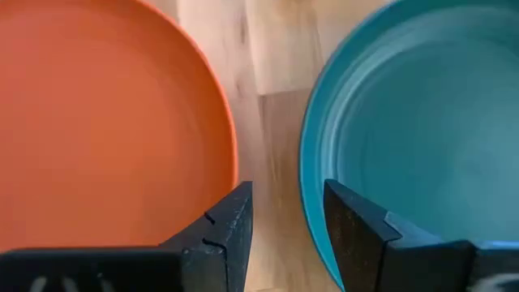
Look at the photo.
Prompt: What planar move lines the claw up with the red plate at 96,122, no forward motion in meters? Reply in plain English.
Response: Move 0.113 m left and 0.014 m up.

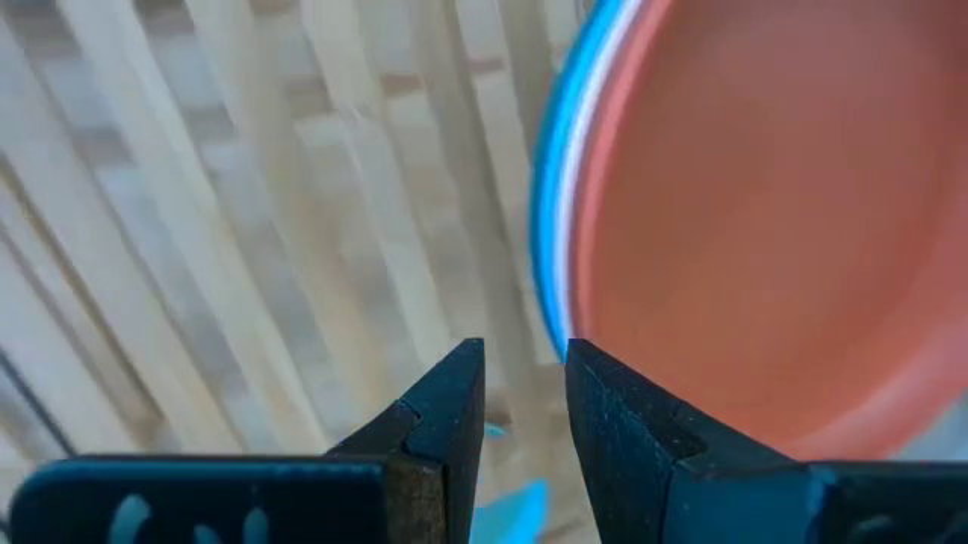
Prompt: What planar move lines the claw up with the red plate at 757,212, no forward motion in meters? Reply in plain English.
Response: Move 0.083 m right and 0.019 m up.

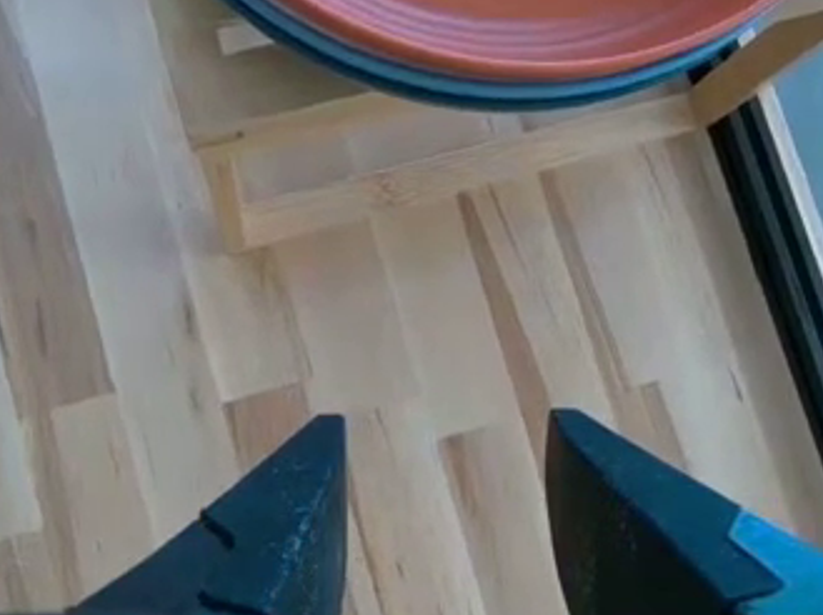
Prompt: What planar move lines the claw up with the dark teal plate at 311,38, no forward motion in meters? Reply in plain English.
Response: Move 0.025 m left and 0.049 m up.

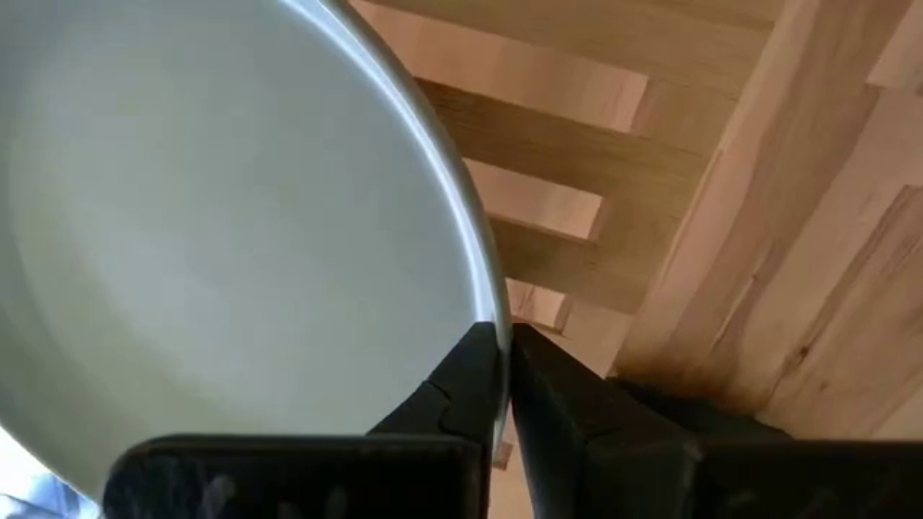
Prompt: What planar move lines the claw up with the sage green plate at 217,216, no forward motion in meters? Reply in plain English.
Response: Move 0.077 m left and 0.024 m up.

